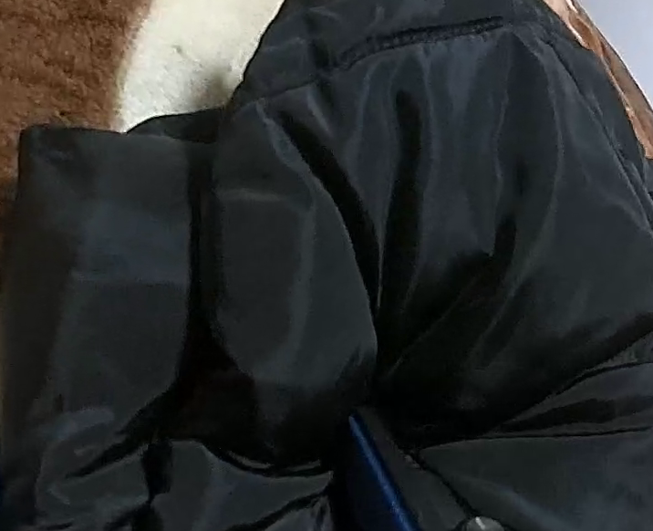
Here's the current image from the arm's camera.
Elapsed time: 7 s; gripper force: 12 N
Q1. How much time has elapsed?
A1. The elapsed time is 7 seconds.

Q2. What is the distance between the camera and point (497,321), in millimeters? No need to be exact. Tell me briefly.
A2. It's 114 mm away.

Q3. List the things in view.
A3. Black garment, brown and cream fuzzy fabric, narrow blue strip

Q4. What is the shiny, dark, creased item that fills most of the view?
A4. A black garment, likely a jacket

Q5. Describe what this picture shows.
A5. A shiny black garment that looks like a jacket lies bunched up in folds, with a brown and cream fuzzy surface behind it and a narrow blue strip at the bottom.

